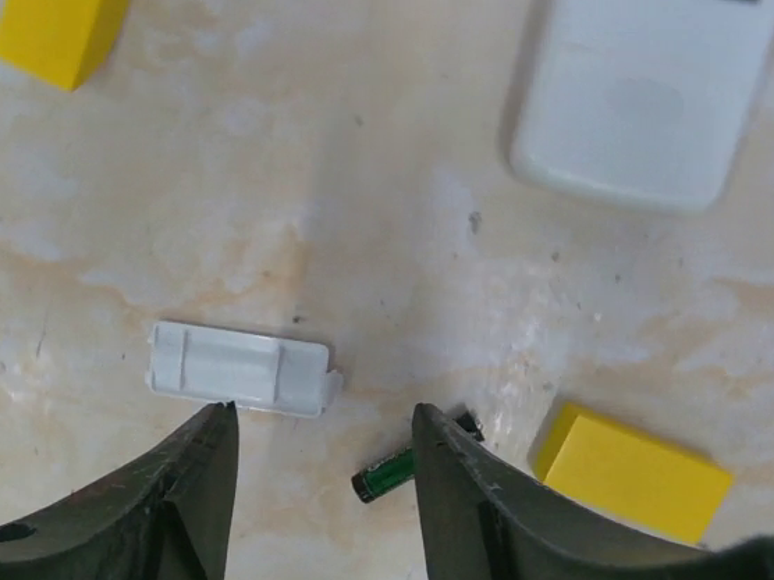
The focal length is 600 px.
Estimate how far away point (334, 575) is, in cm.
20.2
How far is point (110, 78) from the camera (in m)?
0.176
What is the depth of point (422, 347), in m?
0.185
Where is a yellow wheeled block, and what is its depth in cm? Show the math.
Position in the image: (634, 476)
Edges: (546, 440), (714, 510)
Apparent size = √((714 - 546)² + (510 - 440)²) = 182 px
Real size ≈ 5.2 cm
Depth = focal length × real size / apparent size = 600 × 5.2 / 182 = 17.1 cm
